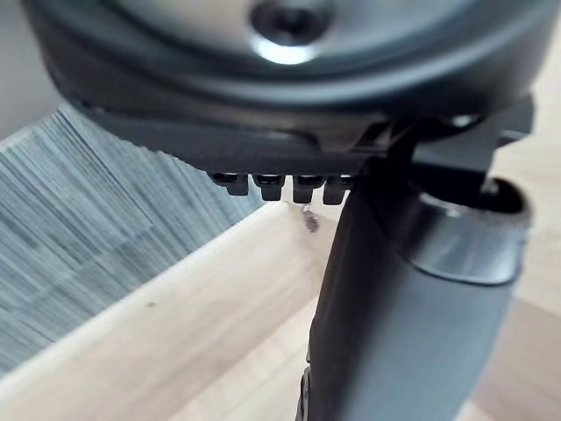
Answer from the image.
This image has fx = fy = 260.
Between the surface at 411,188 and the surface at 127,284, the one lying at greater depth is the surface at 127,284.
Between the surface at 45,255 and the surface at 16,156, the one lying at greater depth is the surface at 45,255.
Between the surface at 330,359 and the surface at 26,179, the one lying at greater depth is the surface at 26,179.
Between the surface at 330,359 and the surface at 26,179, the distance is 0.640 m.
